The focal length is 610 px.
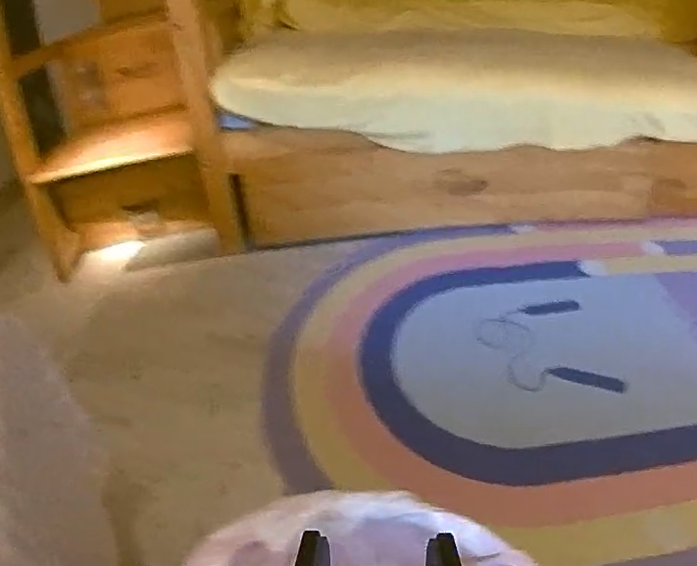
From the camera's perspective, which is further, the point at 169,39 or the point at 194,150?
the point at 169,39

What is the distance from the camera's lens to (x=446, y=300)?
1093mm

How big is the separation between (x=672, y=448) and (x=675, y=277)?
0.491 metres

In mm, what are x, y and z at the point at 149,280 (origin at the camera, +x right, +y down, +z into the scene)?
(-448, -18, 1321)

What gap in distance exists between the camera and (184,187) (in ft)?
4.667

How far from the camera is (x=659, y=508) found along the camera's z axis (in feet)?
2.133

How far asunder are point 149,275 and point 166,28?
0.656 m

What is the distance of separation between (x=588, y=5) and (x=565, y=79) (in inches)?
41.92

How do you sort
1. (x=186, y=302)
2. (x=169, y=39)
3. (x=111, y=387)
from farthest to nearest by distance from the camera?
(x=169, y=39) > (x=186, y=302) > (x=111, y=387)

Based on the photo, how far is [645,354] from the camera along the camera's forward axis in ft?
2.971

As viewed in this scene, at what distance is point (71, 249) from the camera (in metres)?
1.438

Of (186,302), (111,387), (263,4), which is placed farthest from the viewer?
(263,4)

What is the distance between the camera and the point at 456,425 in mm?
822

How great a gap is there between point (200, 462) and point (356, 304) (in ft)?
1.420

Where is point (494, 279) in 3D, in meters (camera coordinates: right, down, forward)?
(0.279, -0.012, 1.146)

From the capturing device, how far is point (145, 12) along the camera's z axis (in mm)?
1667

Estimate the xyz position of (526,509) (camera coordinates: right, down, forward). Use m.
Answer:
(0.220, 0.273, 0.681)

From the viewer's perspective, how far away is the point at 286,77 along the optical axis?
3.904 ft

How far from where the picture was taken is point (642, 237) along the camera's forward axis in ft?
4.077

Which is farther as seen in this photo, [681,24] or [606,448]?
[681,24]

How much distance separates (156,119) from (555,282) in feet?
3.413

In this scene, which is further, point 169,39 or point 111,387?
point 169,39

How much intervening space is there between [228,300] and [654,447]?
0.822 m
